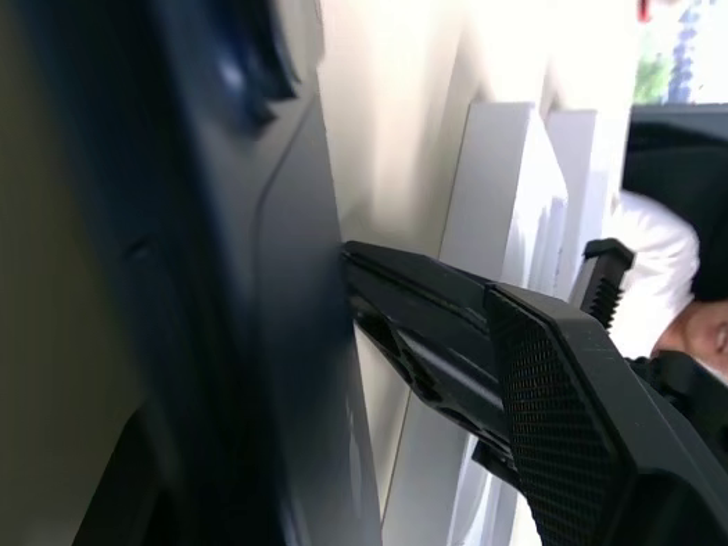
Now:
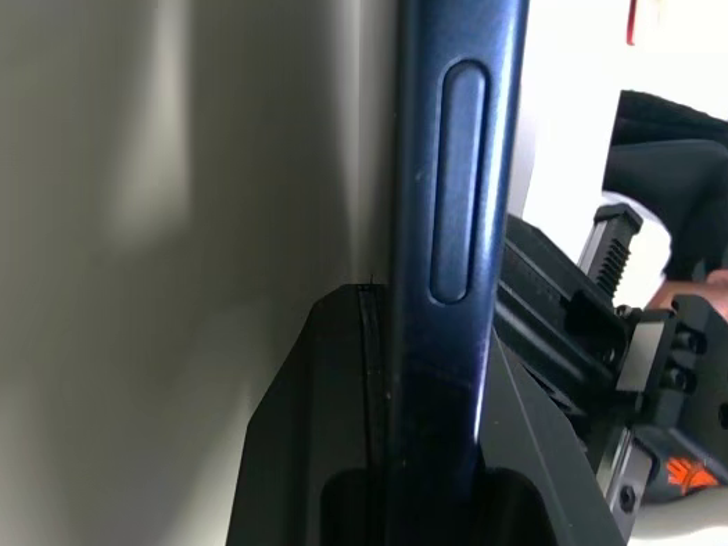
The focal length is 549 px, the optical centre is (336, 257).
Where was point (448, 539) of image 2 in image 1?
out of view
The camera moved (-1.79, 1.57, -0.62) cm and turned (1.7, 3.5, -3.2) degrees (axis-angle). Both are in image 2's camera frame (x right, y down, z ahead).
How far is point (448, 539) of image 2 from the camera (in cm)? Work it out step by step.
Match in image 1: out of view, so can't triangulate
Depth ~ 5.9 cm
